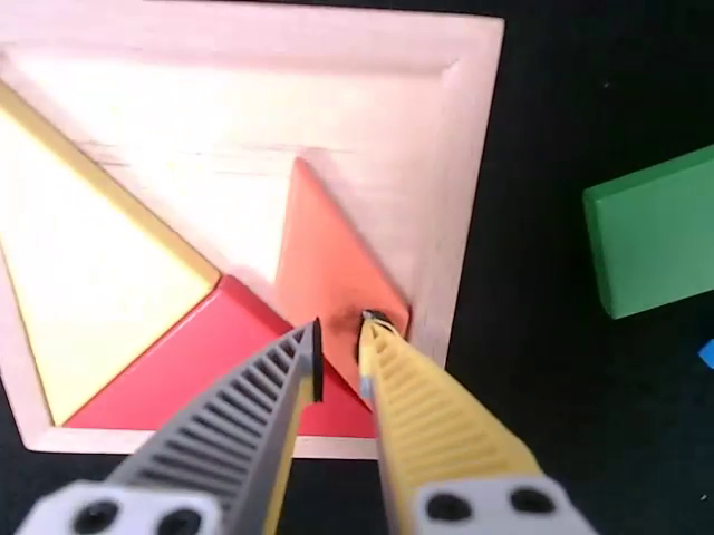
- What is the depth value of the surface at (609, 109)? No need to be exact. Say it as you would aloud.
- Eleven centimetres.
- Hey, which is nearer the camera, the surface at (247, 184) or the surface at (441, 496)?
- The surface at (441, 496).
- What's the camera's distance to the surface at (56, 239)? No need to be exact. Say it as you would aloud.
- Twelve centimetres.
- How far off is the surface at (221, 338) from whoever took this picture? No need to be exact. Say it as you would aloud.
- Thirteen centimetres.
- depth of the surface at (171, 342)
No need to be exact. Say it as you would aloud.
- Thirteen centimetres.
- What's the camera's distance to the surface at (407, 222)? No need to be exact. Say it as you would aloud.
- Twelve centimetres.
